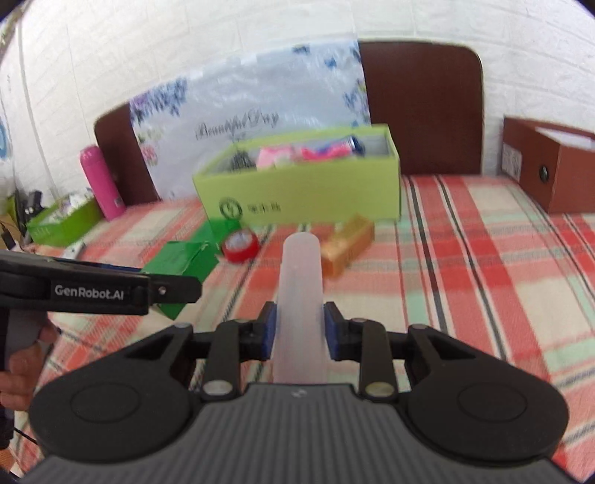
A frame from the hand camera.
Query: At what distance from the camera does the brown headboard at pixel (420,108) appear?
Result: 38.8 centimetres.
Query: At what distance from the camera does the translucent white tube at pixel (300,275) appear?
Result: 14.5 centimetres.
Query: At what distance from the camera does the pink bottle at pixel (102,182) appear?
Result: 53.5 centimetres.
